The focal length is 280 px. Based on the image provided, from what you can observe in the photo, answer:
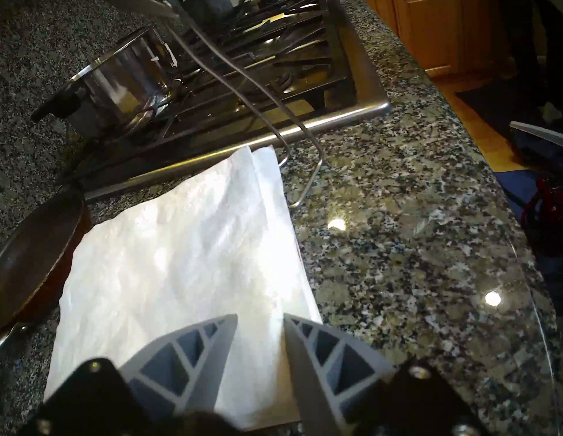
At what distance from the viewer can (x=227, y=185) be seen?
7.32 inches

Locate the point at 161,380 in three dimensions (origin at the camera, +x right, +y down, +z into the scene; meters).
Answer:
(-0.036, 0.050, 0.076)

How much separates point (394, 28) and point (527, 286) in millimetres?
1878

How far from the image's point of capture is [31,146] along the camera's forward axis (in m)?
0.431

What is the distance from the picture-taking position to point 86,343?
0.148m

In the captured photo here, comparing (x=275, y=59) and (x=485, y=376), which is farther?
(x=275, y=59)

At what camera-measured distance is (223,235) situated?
162 millimetres

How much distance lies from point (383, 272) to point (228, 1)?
0.973 meters

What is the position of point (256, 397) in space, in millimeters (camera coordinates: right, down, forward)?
(-9, 73, 106)

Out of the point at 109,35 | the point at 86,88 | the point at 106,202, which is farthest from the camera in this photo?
the point at 109,35

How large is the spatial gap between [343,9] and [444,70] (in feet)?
5.116

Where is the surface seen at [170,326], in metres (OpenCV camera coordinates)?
(-0.057, 0.057, 0.137)

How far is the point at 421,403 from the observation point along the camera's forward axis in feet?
0.202

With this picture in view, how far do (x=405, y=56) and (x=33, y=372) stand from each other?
21.15 inches

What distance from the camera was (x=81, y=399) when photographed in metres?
0.054

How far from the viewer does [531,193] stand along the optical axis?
1.042 meters

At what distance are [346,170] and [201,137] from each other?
0.603ft

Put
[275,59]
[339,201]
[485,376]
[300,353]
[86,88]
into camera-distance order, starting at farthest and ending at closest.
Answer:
[275,59] → [86,88] → [339,201] → [485,376] → [300,353]

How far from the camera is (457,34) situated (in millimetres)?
1521

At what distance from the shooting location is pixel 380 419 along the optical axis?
5.8 centimetres

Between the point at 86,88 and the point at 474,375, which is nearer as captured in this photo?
the point at 474,375

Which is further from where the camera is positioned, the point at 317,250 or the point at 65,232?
the point at 65,232

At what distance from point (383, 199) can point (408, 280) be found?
6.7 centimetres
